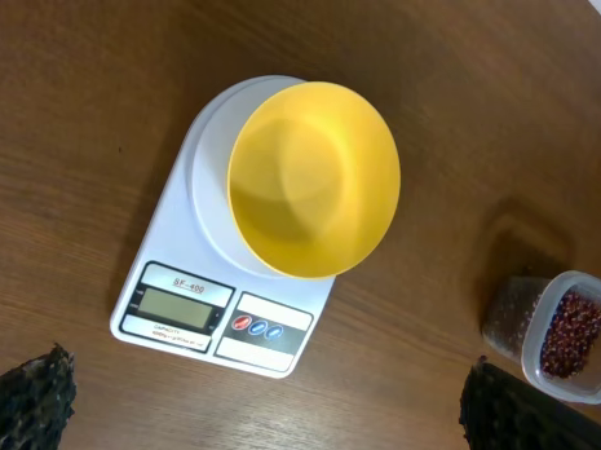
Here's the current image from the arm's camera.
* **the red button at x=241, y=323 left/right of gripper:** Left
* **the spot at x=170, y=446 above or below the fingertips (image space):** Below
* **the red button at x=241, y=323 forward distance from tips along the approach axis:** 0.187 m
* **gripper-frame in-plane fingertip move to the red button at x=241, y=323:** 0.025 m to the left, 0.131 m down
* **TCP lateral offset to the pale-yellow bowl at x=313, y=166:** 0.028 m to the right
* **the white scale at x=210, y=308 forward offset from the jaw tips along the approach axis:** 0.182 m
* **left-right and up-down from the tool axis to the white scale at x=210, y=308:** 0.047 m to the left, 0.113 m down
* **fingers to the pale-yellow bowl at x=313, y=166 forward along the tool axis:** 0.221 m
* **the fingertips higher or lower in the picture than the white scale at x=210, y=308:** Lower
